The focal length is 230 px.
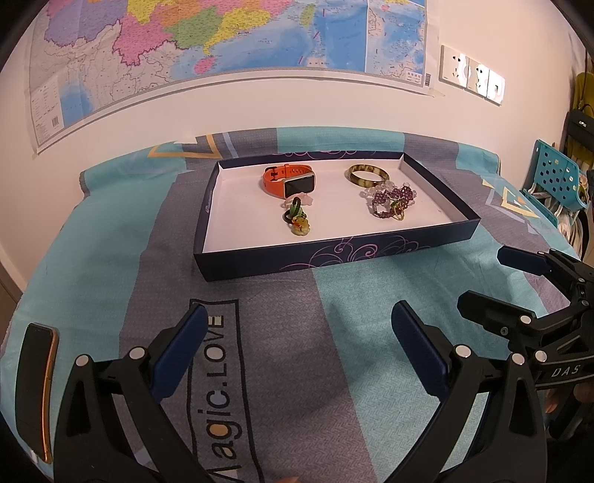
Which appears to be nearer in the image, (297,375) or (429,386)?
(429,386)

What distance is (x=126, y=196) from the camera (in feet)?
0.97

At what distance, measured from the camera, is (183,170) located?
36.6 centimetres

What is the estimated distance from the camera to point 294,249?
17.3cm

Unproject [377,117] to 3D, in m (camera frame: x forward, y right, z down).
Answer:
(0.379, 0.152, -0.237)

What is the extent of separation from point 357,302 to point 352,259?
0.04 m

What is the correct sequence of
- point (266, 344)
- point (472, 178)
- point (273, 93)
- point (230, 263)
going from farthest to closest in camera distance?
point (472, 178)
point (273, 93)
point (230, 263)
point (266, 344)

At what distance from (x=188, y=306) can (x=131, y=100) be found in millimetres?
393

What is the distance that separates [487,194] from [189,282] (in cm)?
47.9

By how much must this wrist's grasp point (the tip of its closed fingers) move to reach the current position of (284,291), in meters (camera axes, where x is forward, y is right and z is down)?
(0.044, -0.011, 0.006)

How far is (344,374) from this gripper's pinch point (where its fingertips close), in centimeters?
6.0

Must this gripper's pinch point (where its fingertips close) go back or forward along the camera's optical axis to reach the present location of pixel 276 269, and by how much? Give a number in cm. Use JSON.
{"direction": "forward", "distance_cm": 5.3}

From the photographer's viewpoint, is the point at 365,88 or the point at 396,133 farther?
the point at 396,133

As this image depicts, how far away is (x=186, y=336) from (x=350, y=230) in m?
0.18

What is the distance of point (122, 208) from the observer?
267 millimetres

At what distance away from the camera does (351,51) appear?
28.9 centimetres

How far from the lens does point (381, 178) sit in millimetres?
319

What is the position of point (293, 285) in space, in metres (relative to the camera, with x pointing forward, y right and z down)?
(0.180, -0.004, 0.037)

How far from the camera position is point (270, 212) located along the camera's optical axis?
24.9 centimetres

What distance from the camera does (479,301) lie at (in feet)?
0.32

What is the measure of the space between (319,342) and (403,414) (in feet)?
0.26

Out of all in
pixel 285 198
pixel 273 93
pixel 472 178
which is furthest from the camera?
pixel 472 178

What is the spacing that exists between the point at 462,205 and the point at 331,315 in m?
0.22

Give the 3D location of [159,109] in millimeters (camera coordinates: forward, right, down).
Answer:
(303, -249, -232)

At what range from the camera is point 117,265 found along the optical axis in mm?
184

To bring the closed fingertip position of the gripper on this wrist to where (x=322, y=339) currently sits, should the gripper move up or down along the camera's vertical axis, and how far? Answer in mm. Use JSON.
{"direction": "down", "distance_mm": 33}

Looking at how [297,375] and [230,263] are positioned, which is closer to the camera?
[297,375]
